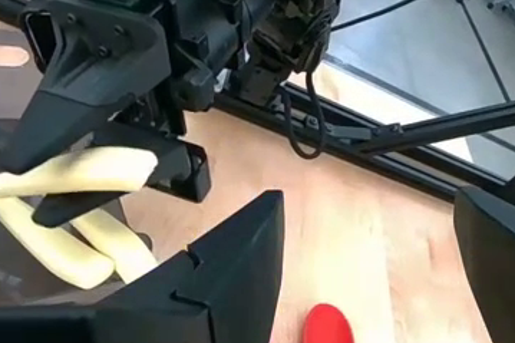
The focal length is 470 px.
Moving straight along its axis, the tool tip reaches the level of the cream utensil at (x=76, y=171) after 8.2 cm.
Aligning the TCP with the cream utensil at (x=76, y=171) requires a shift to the left.
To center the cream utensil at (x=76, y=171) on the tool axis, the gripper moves 11.6 cm left and 3.2 cm down.
